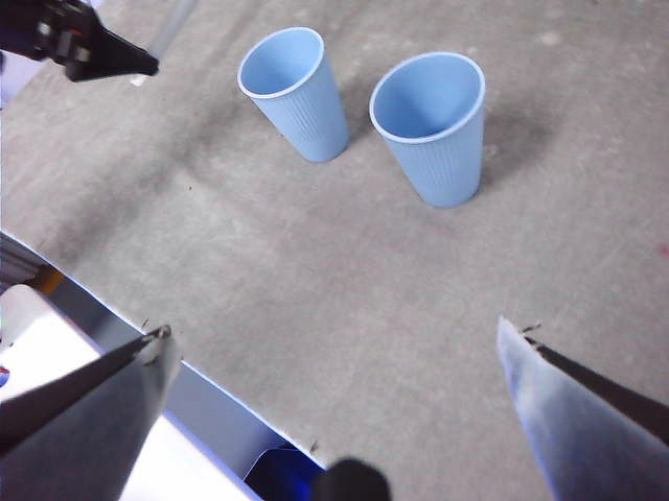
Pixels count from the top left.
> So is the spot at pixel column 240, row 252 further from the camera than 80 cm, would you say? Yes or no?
No.
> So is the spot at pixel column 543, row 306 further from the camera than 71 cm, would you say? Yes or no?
No.
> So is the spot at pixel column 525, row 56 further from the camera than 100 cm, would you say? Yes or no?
No.
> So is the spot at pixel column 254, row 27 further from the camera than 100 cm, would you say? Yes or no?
No.
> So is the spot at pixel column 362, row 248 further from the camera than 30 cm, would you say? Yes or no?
Yes.
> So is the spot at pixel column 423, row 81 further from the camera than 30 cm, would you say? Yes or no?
Yes.
